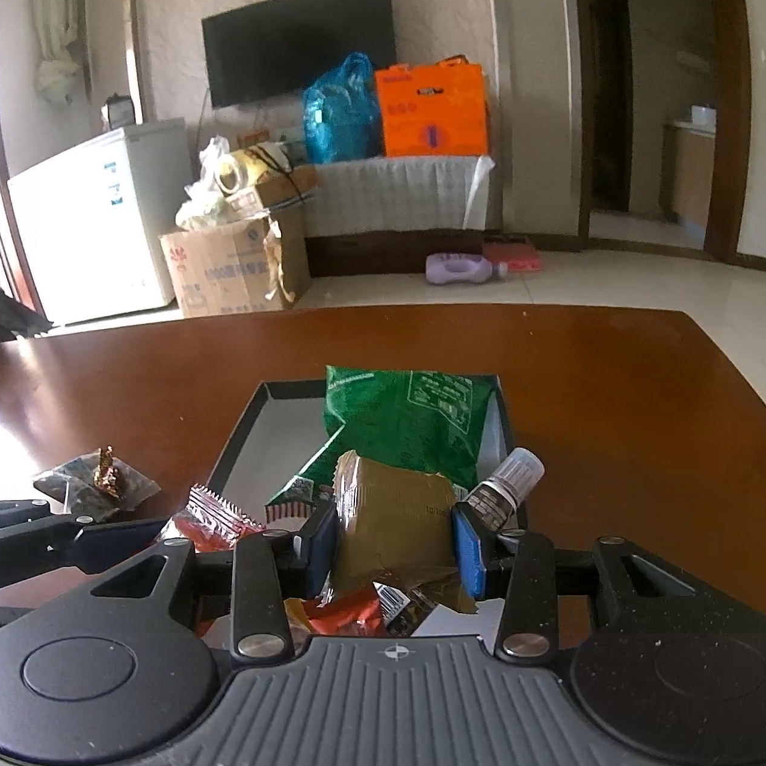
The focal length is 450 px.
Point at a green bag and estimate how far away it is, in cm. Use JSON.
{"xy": [414, 420], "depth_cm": 22.9}
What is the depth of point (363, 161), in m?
1.60
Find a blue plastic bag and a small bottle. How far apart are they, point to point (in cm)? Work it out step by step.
Blue plastic bag: pixel (341, 108), depth: about 151.7 cm
Small bottle: pixel (498, 496), depth: about 19.8 cm
Gap across the image: about 127.2 cm
Depth gap = 151.7 - 19.8 = 131.9 cm
Straight-line distance = sqrt(gap across the image^2 + depth gap^2) = sqrt(127.2^2 + 131.9^2) = 183.2 cm
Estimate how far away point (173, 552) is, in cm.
7.8
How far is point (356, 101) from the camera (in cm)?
150.4
